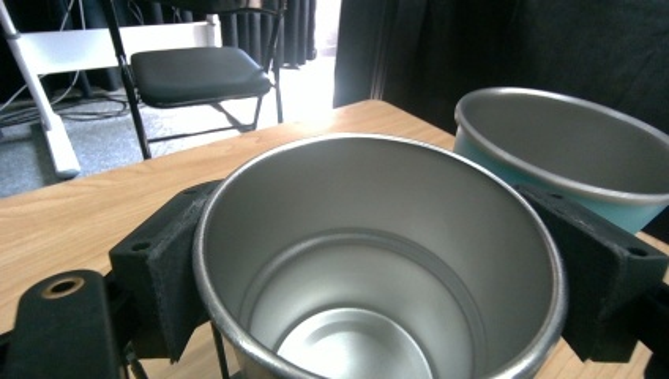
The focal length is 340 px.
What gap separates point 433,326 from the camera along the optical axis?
106mm

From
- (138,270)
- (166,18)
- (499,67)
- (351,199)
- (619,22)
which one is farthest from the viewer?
(166,18)

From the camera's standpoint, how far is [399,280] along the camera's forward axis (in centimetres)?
11.4

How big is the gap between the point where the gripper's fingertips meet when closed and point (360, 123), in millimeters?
378

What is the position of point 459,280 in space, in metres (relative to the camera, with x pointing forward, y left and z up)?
(0.096, -0.035, -0.025)

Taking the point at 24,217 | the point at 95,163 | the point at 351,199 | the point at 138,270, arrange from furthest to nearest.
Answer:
the point at 95,163, the point at 24,217, the point at 351,199, the point at 138,270

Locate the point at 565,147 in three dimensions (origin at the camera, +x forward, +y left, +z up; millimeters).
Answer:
(167, -113, 21)

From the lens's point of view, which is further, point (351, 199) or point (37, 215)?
point (37, 215)

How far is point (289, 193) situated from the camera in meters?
0.093

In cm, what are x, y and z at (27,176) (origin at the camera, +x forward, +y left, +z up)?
(122.0, 110.2, 5.0)

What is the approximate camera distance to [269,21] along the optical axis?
6.783 ft

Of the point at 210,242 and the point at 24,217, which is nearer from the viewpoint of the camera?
the point at 210,242

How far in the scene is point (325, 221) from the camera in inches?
4.15

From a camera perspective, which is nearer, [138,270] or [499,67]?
[138,270]

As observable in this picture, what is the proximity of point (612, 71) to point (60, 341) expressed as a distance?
4.170 feet

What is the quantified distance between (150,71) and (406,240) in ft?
3.521

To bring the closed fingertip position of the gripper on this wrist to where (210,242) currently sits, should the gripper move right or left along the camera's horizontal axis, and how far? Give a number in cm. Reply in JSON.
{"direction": "left", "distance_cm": 3.5}

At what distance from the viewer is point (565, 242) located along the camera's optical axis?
0.074 metres

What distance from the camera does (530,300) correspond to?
0.070 metres

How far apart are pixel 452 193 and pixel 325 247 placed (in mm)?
43

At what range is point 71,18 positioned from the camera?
1473 mm

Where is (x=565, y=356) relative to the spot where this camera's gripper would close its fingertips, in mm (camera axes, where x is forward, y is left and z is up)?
(116, -147, -105)

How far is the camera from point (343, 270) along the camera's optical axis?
0.117 metres

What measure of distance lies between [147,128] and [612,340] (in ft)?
5.670

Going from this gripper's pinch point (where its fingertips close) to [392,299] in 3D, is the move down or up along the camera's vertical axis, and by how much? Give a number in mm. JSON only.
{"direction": "down", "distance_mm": 30}

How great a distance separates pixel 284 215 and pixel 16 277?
0.835ft

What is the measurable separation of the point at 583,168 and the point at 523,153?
0.088 ft
